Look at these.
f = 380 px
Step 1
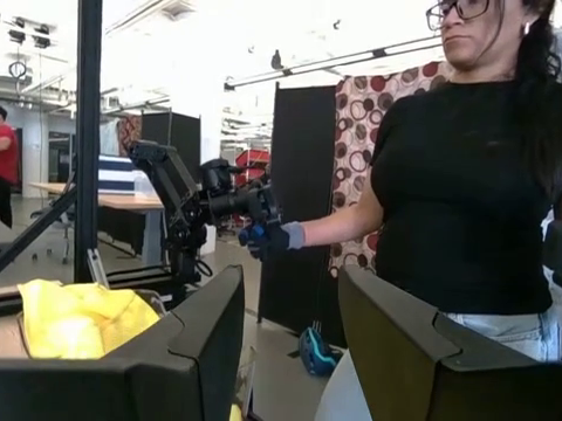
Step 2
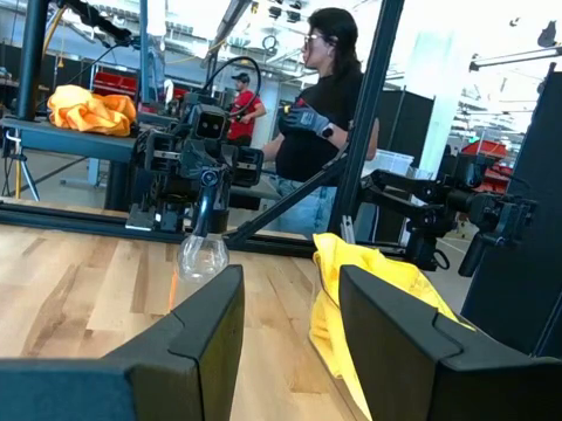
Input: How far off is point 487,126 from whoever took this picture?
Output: Roughly 477.5 cm.
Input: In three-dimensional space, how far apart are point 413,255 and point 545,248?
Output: Roughly 180.3 cm.
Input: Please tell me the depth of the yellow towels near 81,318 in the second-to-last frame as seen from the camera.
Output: Roughly 37.9 cm.
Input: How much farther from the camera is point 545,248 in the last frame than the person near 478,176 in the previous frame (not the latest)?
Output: 163.4 cm.
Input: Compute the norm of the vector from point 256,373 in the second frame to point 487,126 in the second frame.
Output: Roughly 519.0 cm.
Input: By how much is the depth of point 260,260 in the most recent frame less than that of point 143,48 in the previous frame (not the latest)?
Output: 398.3 cm.
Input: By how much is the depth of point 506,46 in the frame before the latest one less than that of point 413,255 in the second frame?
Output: 27.4 cm.
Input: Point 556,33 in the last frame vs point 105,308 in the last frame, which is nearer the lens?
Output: Point 105,308 in the last frame.
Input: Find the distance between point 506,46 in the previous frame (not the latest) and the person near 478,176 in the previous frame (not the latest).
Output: Roughly 23.8 cm.
